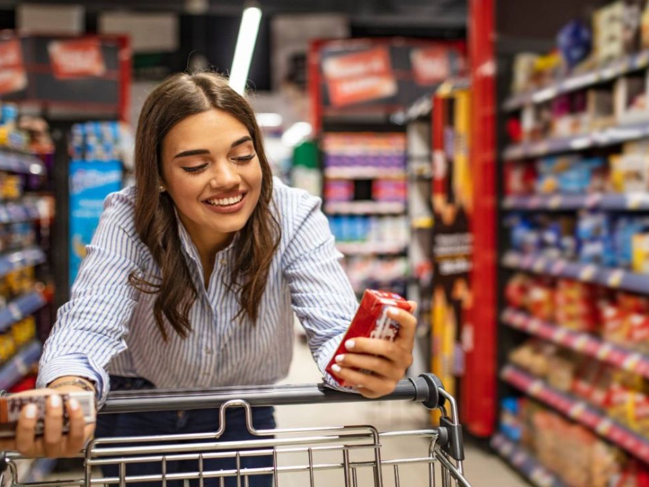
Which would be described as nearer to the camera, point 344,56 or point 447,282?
point 447,282

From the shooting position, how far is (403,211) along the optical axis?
8.56 metres

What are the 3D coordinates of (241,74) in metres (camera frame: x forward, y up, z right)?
(10.27, 2.38, -1.17)

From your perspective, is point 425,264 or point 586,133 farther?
point 425,264

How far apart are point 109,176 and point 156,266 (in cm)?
299

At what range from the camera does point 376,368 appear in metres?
1.27

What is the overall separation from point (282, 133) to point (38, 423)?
1506cm

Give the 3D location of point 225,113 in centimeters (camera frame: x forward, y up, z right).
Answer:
(145, 26, -20)

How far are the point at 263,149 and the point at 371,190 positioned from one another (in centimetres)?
710

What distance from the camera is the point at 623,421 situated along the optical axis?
3279 millimetres

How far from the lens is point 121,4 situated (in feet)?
41.6

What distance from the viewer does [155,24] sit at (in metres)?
12.7

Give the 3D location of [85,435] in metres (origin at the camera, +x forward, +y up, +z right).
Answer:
(1.09, -0.28, -0.35)

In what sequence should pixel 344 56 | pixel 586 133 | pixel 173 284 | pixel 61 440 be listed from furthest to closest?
pixel 344 56, pixel 586 133, pixel 173 284, pixel 61 440

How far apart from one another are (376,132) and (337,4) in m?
5.64

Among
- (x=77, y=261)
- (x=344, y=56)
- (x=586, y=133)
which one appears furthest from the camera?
(x=344, y=56)

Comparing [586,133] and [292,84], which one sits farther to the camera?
[292,84]

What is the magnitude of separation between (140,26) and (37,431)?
12563mm

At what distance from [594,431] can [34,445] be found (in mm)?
3180

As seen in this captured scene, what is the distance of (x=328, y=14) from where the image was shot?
12718 millimetres

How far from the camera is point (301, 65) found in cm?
1259

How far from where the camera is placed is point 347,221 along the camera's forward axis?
27.9ft

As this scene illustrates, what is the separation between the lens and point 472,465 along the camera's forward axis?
14.0ft
